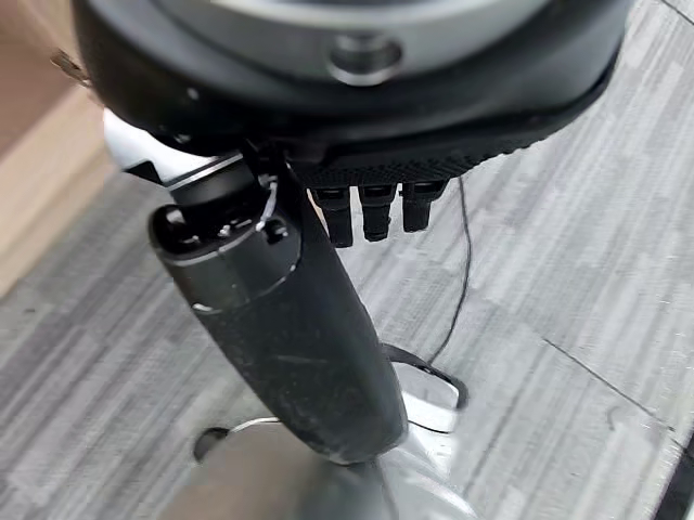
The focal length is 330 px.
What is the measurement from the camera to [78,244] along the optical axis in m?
0.559

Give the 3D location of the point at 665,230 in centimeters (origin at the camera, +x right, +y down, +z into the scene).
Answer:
(66.5, -8.3, 67.5)

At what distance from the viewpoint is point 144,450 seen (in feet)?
1.714

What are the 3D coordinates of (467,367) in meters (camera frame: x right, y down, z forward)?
(0.220, 0.175, 0.587)

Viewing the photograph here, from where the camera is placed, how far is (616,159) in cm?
69.6

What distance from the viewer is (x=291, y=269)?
0.068m

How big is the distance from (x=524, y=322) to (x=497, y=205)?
0.231 m

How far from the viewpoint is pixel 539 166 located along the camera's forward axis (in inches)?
26.52

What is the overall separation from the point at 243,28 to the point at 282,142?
0.018 metres

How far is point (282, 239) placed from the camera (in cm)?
6.6

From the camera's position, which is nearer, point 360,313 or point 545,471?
point 360,313

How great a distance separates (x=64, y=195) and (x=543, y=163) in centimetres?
89.1

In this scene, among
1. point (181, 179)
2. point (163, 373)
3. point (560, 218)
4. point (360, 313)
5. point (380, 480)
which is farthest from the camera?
point (560, 218)

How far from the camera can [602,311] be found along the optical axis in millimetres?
629

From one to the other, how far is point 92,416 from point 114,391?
0.049 meters

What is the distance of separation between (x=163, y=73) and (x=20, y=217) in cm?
65.6

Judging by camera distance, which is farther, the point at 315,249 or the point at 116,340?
the point at 116,340

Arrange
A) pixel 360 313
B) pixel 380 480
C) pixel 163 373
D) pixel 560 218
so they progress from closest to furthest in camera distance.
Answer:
pixel 360 313 < pixel 380 480 < pixel 163 373 < pixel 560 218

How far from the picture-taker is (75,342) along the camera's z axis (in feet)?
1.763

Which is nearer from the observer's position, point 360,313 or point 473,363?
point 360,313

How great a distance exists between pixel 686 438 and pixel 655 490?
0.381 ft

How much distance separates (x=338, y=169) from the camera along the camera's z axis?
6.9cm

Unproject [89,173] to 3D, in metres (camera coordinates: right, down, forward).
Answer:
(-0.436, -0.165, 0.561)
